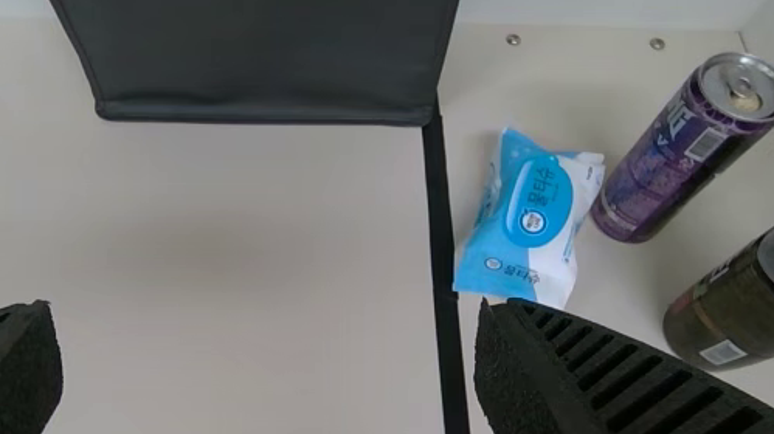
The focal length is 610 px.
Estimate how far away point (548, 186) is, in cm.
45.0
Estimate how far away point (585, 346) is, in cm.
9.5
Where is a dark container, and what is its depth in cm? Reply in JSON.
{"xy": [742, 307], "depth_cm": 38.2}
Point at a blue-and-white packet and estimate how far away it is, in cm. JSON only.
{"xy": [531, 223], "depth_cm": 44.3}
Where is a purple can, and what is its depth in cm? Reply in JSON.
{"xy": [678, 155], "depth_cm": 41.1}
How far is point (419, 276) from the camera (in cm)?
48.4
